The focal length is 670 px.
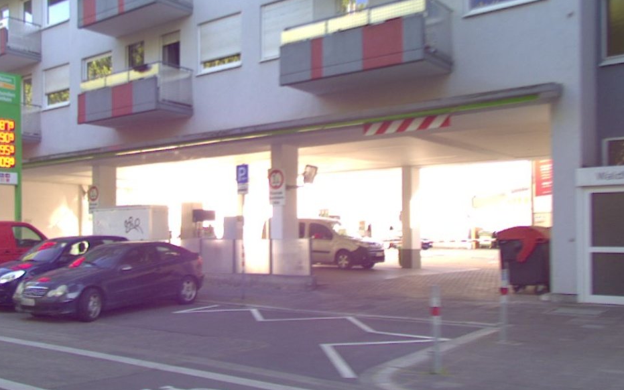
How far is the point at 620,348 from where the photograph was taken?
8.49 metres

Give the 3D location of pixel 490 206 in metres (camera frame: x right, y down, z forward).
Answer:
(14.27, 0.94, 57.17)

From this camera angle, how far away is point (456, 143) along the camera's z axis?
1897 cm

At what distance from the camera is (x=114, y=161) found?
21342mm

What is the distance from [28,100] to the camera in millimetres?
23659

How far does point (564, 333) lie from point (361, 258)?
12862 millimetres

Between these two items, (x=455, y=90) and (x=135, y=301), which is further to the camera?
(x=455, y=90)

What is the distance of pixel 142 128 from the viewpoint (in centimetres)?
1973

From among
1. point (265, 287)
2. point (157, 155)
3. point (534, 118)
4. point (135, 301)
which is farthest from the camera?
point (157, 155)

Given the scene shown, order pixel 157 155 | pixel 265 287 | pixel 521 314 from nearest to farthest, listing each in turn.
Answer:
1. pixel 521 314
2. pixel 265 287
3. pixel 157 155

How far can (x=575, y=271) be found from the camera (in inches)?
515

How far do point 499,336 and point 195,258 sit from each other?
6.99 m

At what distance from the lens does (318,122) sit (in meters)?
15.7

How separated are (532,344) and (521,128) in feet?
28.7

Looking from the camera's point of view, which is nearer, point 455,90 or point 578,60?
point 578,60

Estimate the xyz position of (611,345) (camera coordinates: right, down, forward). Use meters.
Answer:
(3.62, 1.80, 8.70)

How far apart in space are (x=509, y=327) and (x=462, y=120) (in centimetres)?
552

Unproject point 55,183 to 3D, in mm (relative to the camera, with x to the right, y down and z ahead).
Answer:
(-11601, -550, 29086)

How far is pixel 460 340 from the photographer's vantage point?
936 centimetres

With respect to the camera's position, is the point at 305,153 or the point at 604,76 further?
the point at 305,153

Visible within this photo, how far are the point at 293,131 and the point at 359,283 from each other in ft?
13.6

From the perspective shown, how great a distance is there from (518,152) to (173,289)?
1235cm

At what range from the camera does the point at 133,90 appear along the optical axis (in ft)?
58.9
